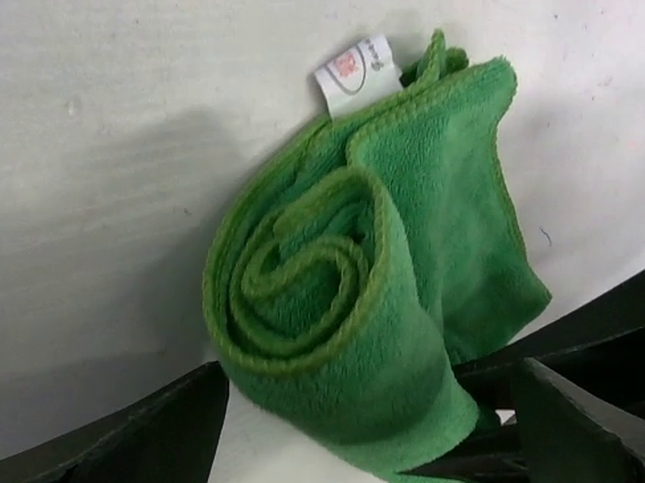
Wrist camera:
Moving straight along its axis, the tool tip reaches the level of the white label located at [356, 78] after 0.067 m.
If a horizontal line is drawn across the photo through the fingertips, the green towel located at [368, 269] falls above it.
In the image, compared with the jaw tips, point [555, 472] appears lower.
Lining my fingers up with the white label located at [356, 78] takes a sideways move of 0.004 m to the left.
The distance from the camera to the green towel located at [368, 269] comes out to 0.124 m.
